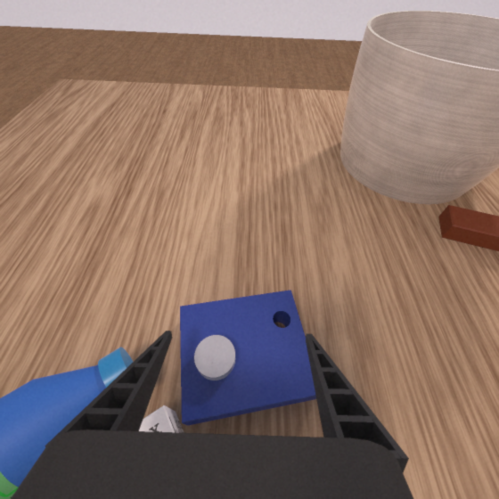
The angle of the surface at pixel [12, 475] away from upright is 39°.
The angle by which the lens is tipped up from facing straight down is 37°.
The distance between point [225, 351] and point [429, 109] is 26 cm.
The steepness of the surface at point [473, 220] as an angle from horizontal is 0°.
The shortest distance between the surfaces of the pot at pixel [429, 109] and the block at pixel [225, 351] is 18 cm.
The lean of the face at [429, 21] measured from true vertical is 0°.
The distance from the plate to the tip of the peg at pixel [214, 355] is 1 cm.
